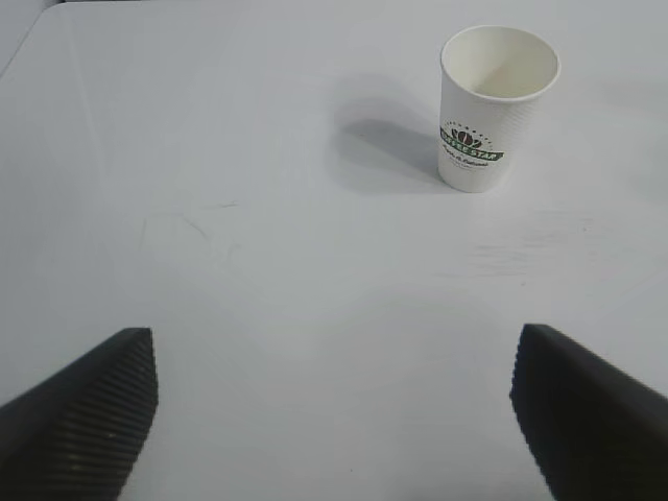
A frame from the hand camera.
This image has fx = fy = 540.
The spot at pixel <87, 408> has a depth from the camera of 9.1 centimetres.
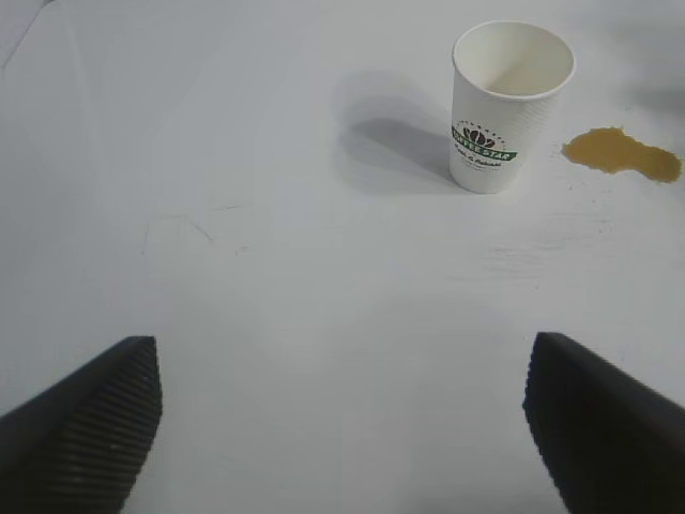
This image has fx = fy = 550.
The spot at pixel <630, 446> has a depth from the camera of 8.4 centimetres.
